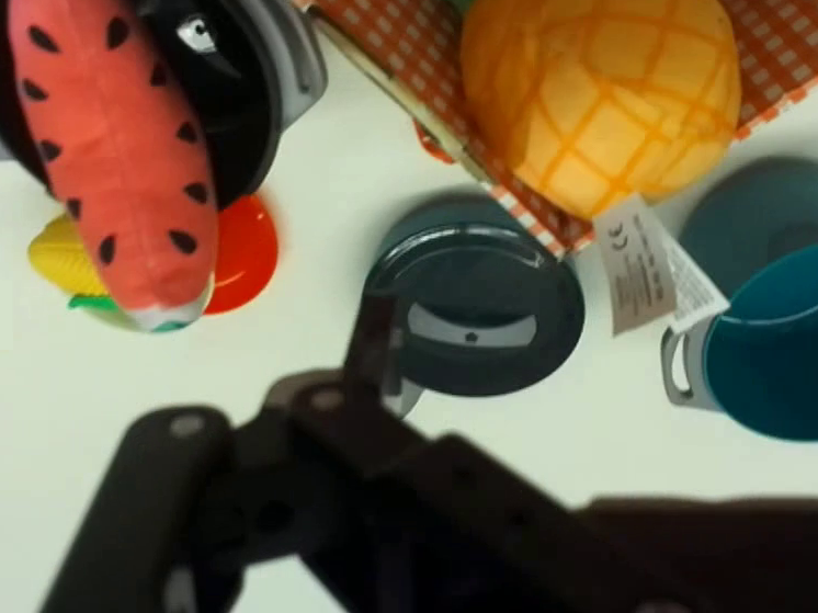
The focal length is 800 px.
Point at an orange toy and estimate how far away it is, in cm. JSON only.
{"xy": [600, 60], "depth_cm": 23.0}
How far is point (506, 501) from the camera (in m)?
0.088
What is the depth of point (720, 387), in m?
0.394
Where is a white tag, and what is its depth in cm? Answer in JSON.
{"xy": [658, 282], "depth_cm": 23.1}
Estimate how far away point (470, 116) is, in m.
0.284
